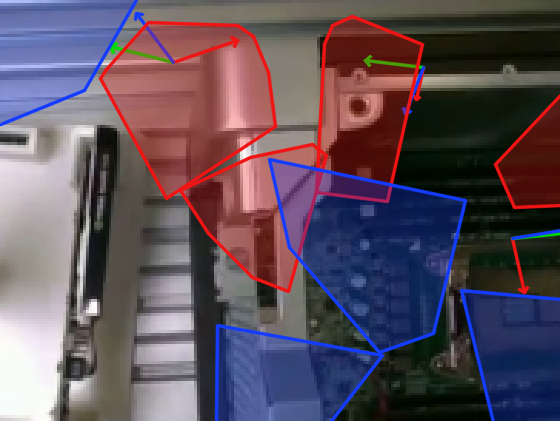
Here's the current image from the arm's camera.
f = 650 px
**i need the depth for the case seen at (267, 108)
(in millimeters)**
Roughly 216mm

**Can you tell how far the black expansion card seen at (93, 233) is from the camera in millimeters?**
Roughly 291mm

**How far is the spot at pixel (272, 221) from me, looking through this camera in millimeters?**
Roughly 229mm

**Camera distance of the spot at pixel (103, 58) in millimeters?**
Roughly 382mm

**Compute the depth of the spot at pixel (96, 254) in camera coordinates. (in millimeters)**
Roughly 291mm

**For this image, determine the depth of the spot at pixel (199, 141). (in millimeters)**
Roughly 266mm

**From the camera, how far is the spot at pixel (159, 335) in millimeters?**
Roughly 367mm

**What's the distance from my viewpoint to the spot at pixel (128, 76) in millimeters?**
Roughly 383mm

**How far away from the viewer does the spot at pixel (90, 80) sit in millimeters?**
Roughly 379mm

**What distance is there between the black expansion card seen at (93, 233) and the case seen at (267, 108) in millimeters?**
Roughly 118mm

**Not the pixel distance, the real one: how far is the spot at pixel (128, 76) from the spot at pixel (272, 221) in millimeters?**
Roughly 195mm

